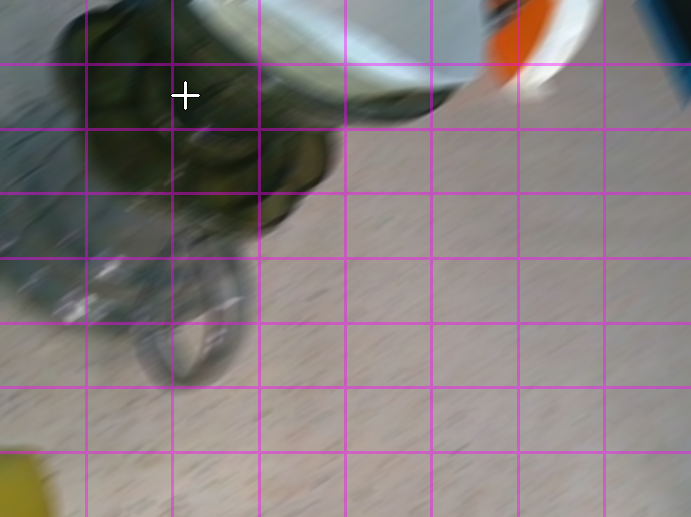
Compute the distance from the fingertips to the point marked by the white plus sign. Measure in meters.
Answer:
0.155
